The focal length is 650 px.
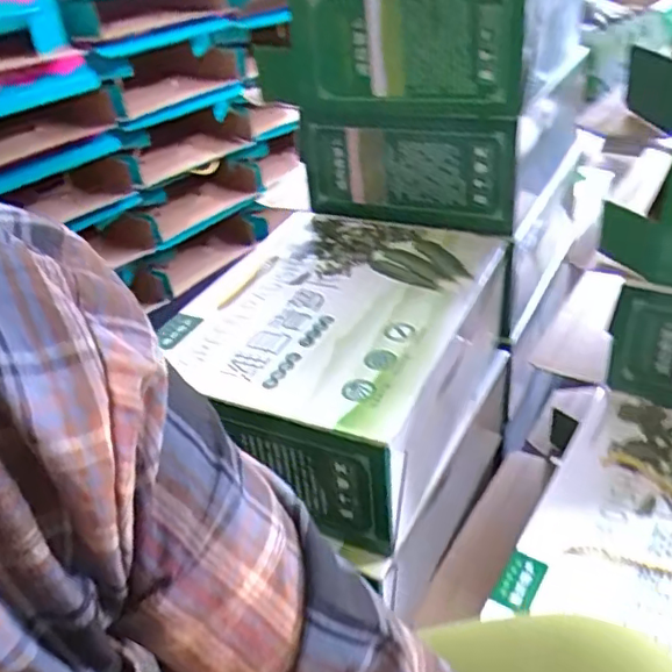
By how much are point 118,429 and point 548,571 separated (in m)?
0.461

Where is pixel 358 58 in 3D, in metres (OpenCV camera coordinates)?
(0.025, -0.307, 0.723)

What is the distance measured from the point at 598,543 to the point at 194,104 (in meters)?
1.432

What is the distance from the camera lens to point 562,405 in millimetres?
821

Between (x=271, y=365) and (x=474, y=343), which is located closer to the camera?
(x=271, y=365)

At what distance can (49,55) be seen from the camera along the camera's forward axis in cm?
118.8

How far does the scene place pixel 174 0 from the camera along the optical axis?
1475 millimetres

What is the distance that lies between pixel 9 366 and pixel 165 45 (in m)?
1.501

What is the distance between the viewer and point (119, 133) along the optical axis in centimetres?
130.7

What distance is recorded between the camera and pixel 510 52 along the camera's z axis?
2.186ft

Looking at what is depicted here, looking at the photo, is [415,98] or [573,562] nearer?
[573,562]

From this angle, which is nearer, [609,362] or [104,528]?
[104,528]

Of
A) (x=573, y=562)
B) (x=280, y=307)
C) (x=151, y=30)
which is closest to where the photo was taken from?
(x=573, y=562)

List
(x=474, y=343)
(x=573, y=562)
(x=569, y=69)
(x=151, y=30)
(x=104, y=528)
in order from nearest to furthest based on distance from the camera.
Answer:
(x=104, y=528) < (x=573, y=562) < (x=474, y=343) < (x=569, y=69) < (x=151, y=30)

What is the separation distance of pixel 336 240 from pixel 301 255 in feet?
0.182

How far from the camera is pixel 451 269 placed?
699mm

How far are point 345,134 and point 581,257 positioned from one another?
1.016 feet

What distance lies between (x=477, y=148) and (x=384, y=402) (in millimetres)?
343

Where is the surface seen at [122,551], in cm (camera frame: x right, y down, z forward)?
(-7.1, 7.1, 21.6)

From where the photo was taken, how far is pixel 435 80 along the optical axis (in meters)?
0.701

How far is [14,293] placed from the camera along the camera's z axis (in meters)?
0.200

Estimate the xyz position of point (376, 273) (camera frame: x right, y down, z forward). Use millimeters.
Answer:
(43, -67, 704)

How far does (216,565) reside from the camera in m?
0.243
